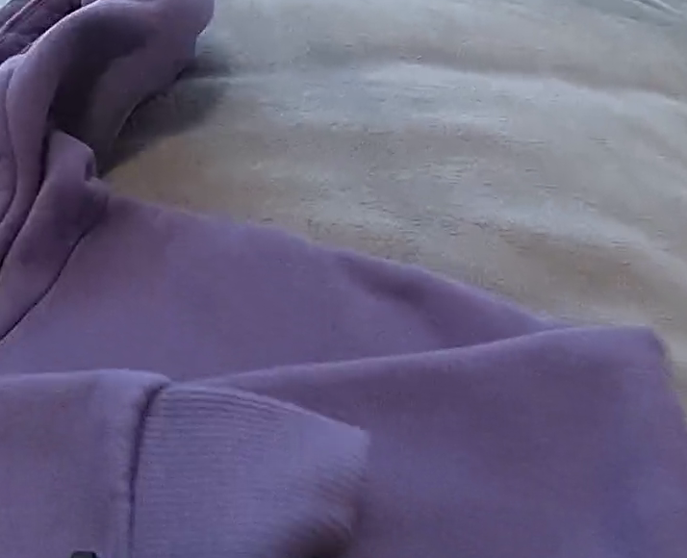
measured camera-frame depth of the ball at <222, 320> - Not in view
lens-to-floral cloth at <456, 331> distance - Floral cloth not found
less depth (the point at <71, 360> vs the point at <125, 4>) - The point at <71, 360>
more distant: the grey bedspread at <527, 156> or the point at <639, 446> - The grey bedspread at <527, 156>
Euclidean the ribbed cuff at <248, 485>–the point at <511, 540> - 6.5 centimetres
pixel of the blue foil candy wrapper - No blue foil candy wrapper in this image
